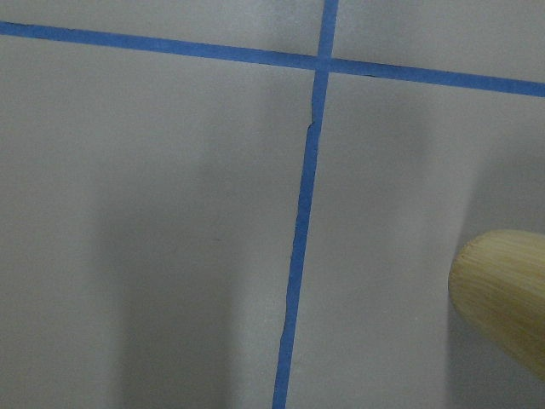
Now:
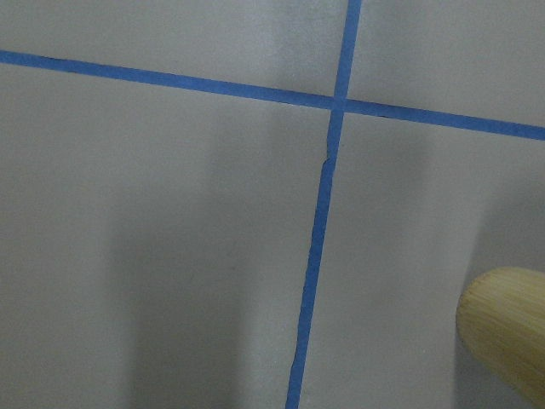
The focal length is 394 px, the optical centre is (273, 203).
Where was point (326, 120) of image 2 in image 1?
[310, 81]
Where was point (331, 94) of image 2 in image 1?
[315, 53]
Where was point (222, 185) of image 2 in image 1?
[203, 153]
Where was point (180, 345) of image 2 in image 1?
[167, 319]
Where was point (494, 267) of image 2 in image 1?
[487, 230]
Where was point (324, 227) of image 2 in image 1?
[310, 195]
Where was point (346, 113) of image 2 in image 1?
[331, 74]
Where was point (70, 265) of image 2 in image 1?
[49, 241]
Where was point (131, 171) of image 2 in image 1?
[107, 142]
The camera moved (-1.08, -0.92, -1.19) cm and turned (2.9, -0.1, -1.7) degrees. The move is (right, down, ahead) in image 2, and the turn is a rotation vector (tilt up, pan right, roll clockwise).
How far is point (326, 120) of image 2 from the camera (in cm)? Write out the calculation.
Same point in image 1: (310, 81)
Lens distortion: small
Corrected for the turn = (310, 81) rotated by (-2.9, 0.1, 1.7) degrees = (313, 104)
Parallax in y = 104 - 120 = -16 px
Pixels from centre = 104 - 203 = -99 px
Depth = (focal length · move down - pixels from centre · move ahead) / parallax = (394 · (-0.92) - (-99) · (-1.19)) / (-16) = (-362.48 - 117.81) / (-16) = -480.29 / (-16) = 30.0 cm
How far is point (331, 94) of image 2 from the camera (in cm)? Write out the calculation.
Same point in image 1: (315, 53)
Lens distortion: small
Corrected for the turn = (315, 53) rotated by (-2.9, 0.1, 1.7) degrees = (319, 77)
Parallax in y = 77 - 94 = -17 px
Pixels from centre = 77 - 203 = -126 px
Depth = (focal length · move down - pixels from centre · move ahead) / parallax = (394 · (-0.92) - (-126) · (-1.19)) / (-17) = (-362.48 - 149.94) / (-17) = -512.42 / (-17) = 30.1 cm
